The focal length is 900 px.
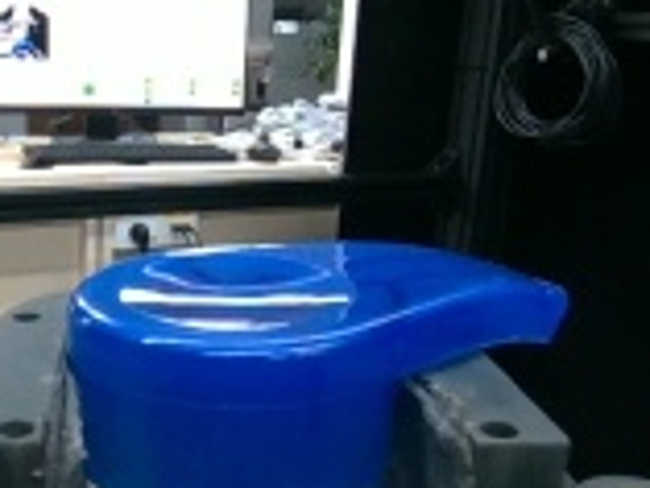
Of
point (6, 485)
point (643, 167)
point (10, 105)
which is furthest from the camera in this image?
point (10, 105)

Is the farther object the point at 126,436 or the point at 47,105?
the point at 47,105

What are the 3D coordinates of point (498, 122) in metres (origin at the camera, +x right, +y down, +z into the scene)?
(0.245, -0.177, 1.411)

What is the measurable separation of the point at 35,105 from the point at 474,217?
926 mm

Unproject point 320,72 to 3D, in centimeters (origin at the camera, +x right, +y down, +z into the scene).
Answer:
(-5.2, -98.6, 534.1)

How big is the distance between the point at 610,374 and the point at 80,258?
90.3 centimetres

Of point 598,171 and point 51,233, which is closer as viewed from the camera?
point 598,171

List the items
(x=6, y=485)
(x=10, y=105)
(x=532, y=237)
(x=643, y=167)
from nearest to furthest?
(x=6, y=485) < (x=643, y=167) < (x=532, y=237) < (x=10, y=105)

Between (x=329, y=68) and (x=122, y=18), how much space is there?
11.563ft

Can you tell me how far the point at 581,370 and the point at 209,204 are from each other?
0.624 meters

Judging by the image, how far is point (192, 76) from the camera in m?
1.955

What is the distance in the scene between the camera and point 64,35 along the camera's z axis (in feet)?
5.915

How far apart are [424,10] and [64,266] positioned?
763 mm

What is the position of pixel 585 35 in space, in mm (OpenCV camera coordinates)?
(336, -277, 1308)

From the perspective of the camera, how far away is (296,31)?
5433 millimetres

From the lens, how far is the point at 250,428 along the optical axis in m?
0.082

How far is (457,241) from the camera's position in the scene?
4.878 feet

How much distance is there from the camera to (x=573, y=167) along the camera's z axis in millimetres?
1417

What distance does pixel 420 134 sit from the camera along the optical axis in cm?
146.8

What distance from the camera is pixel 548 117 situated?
53.97 inches

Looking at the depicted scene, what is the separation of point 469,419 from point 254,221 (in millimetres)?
1747

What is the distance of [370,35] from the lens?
1.403 meters

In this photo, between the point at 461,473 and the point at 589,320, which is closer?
the point at 461,473
